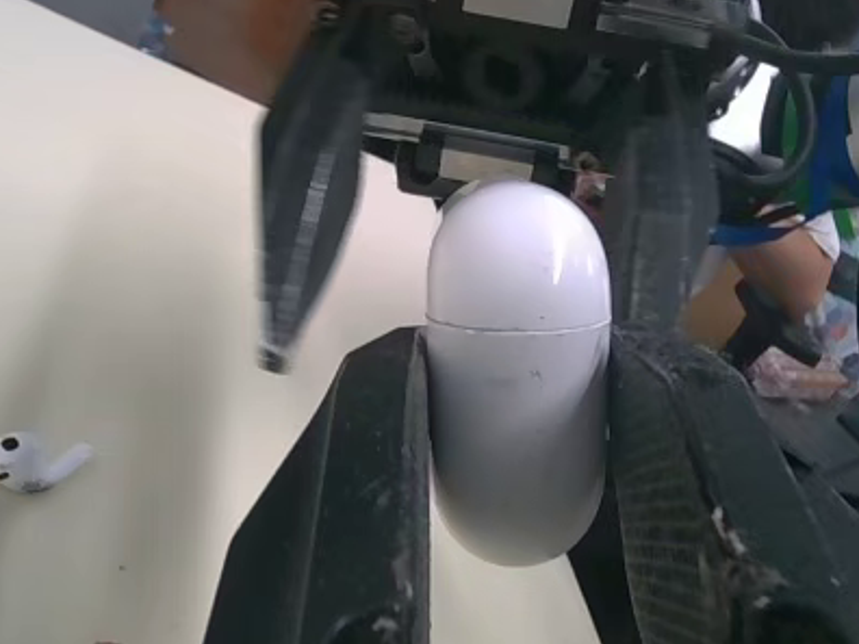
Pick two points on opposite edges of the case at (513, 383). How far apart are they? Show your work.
Real span ≈ 4.2 cm
Opposite edges: (505, 564), (522, 183)
Apparent span = √((522 − 505)² + (564 − 183)²) = 381 px
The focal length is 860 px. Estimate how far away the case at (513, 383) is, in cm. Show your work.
Distance from the camera = focal length × real span / apparent span = 860 × 4.2 / 381 = 9.5 cm
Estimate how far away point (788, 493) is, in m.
0.065
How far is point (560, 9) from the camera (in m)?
0.151
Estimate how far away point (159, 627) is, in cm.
21.6
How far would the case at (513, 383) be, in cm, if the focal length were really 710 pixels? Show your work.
Distance from the camera = focal length × real span / apparent span = 710 × 4.2 / 381 = 7.8 cm
